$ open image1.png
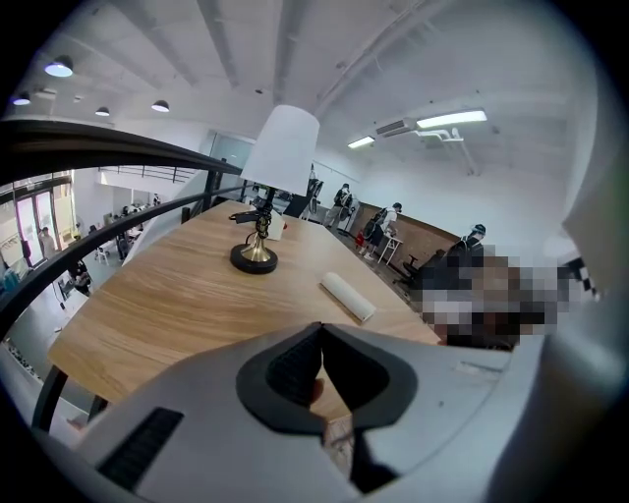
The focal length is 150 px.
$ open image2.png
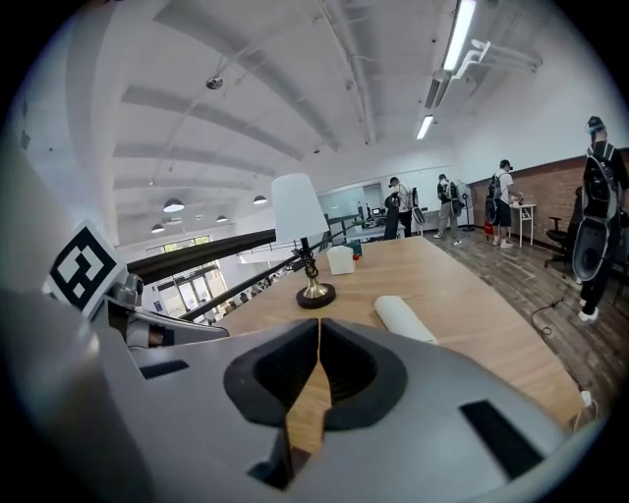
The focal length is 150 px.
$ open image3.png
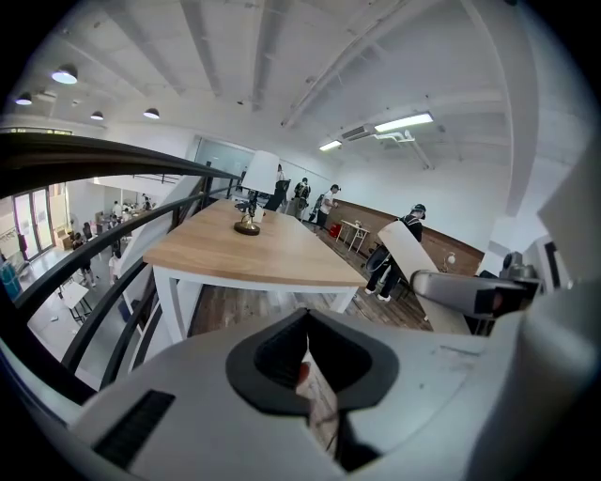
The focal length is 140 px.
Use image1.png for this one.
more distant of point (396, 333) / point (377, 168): point (377, 168)
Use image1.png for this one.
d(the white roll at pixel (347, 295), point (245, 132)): 5.74 m
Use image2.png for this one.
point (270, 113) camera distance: 2.70 m
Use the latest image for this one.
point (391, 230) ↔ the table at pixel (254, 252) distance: 0.47 m
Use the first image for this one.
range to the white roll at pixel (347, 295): 0.37 m
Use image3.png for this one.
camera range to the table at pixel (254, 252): 0.52 m
